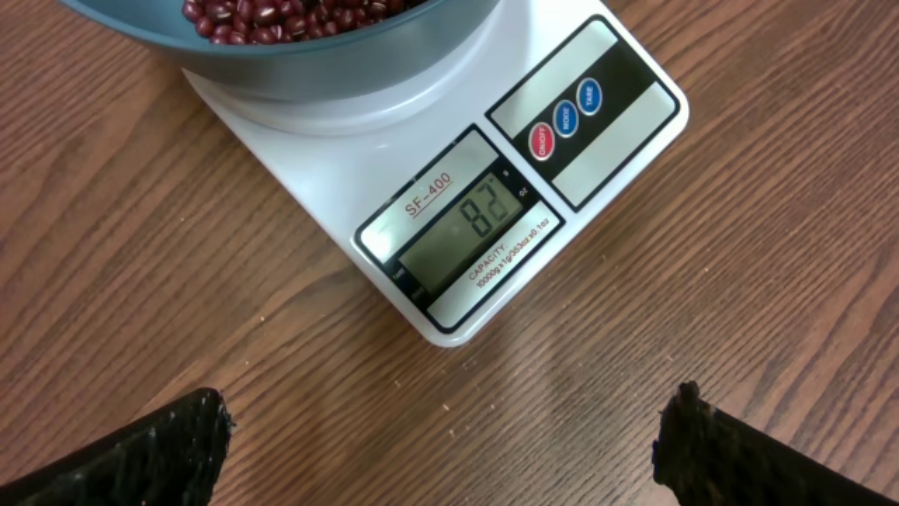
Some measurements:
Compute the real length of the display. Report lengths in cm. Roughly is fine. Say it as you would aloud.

Five centimetres.

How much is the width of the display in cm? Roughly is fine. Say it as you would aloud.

Two centimetres.

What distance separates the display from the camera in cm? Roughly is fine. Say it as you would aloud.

Eighteen centimetres.

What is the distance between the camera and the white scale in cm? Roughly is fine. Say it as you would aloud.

Eighteen centimetres.

